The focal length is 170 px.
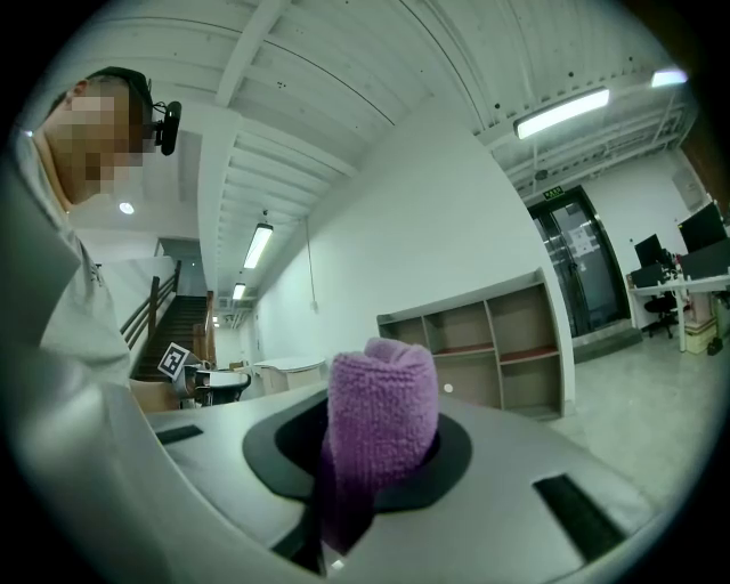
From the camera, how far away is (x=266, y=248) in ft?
8.916

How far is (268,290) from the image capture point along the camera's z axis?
3440 millimetres

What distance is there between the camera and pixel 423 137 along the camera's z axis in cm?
100.7

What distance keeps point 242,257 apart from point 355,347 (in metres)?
2.826

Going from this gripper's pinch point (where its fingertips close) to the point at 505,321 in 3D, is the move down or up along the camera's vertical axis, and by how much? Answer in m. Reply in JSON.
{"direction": "down", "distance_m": 0.090}

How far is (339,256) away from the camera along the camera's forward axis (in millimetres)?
1629

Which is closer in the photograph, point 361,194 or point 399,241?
point 399,241

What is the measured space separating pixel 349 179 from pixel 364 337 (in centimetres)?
154.1

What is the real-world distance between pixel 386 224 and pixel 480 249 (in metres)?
0.695

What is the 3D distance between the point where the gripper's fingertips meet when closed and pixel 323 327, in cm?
177.1

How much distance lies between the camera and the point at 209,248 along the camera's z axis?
6.790 ft

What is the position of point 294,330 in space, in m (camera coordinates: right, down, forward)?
(-1.007, 0.587, 2.336)

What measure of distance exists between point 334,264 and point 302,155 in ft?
3.740

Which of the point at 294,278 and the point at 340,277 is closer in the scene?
the point at 340,277

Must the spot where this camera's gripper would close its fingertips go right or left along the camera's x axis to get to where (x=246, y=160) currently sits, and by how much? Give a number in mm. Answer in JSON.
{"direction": "left", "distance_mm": 1132}

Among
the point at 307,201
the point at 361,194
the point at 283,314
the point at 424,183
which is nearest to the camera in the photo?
the point at 424,183

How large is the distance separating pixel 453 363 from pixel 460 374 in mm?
72

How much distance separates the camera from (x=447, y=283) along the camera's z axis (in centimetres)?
90.1

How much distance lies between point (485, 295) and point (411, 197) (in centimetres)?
82.0

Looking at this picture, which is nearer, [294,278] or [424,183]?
[424,183]

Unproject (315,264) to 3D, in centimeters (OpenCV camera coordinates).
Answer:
(-58.1, -30.0, 196.0)

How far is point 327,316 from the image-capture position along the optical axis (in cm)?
172.8

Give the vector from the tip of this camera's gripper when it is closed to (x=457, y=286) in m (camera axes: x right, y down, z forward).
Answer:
(0.509, -0.067, 0.752)

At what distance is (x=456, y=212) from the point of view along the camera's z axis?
868 millimetres

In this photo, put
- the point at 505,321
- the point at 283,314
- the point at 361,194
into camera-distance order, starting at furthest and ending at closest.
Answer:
the point at 283,314 > the point at 361,194 > the point at 505,321

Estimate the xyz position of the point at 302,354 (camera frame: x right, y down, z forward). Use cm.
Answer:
(-82.6, 86.3, 213.6)

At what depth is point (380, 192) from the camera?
4.218 feet
